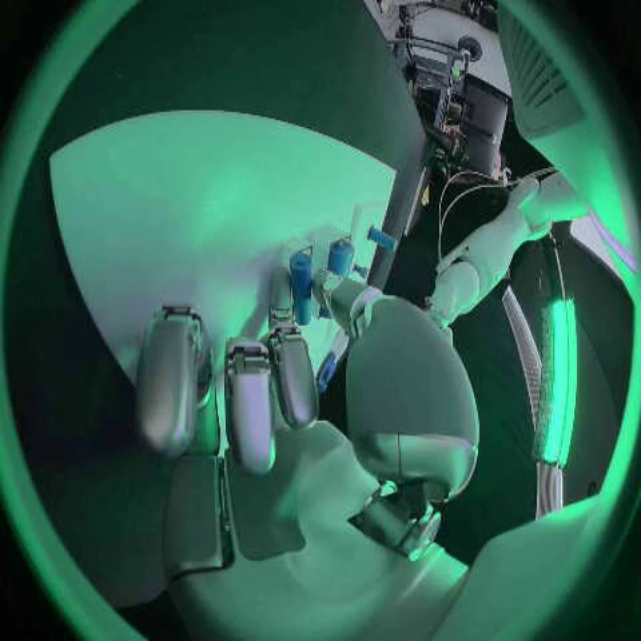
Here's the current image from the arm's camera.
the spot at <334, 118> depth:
10.2 centimetres
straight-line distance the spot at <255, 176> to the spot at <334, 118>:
8.0 centimetres
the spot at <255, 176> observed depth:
7.8 centimetres
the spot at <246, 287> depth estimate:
10.5 centimetres
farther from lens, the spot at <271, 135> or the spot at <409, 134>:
the spot at <409, 134>
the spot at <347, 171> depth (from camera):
14.4 centimetres
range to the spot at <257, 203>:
8.6 centimetres
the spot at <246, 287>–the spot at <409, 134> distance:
39.3 centimetres
